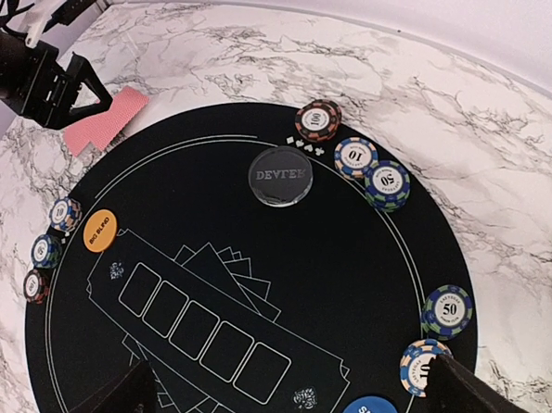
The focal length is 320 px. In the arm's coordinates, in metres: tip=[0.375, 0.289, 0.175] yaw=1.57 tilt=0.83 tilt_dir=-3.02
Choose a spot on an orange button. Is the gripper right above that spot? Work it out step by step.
Orange button: pixel (98, 231)
Going straight down, the gripper lands at: (318, 355)
Offset right in the picture ≈ -0.231 m
Offset up in the picture ≈ 0.118 m
Picture right, in the arm's axes = (cos(yaw), sin(yaw)) = (cos(1.57), sin(1.57)) = (0.001, 1.000)
Picture up, in the arm's axes = (-sin(yaw), cos(yaw)) = (-1.000, 0.001)
Move = offset right · picture right + offset up · picture up = -0.231 · (0.001, 1.000) + 0.118 · (-1.000, 0.001) = (-0.118, -0.231) m
Target = tip + move = (0.375, 0.289) + (-0.118, -0.231) = (0.257, 0.058) m
Length of the move = √((-0.118)² + (-0.231)²) = 0.259 m
Lined up (within 0.02 m)? 0.259 ≥ 0.02, so no
